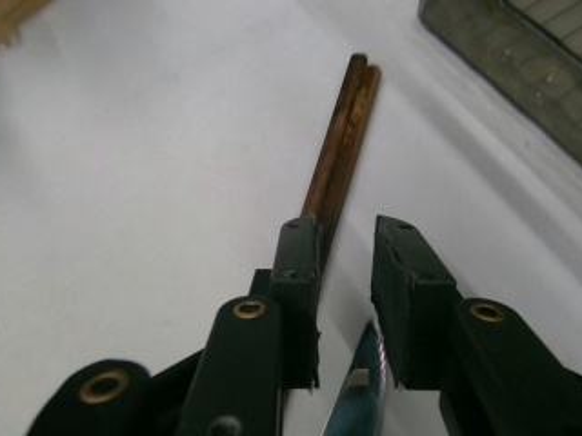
**is pixel (426, 99) further away than 0.2 meters from cam**
nope

**Let me know the depth of pixel (248, 218).**
The depth is 0.142 meters.

**When you look at this photo, can you tell me which of the two, pixel (77, 166) or pixel (408, 189), is positioned farther away from the camera that took it?**
Pixel (77, 166) is further away.

**Which is farther away in this picture, pixel (421, 242) or pixel (119, 153)?**
Looks like pixel (119, 153).

**Depth to pixel (120, 275), please.**
It's 0.140 meters away.

**I'd like to know the distance between pixel (421, 242) and pixel (408, 189).**
Roughly 0.060 meters.

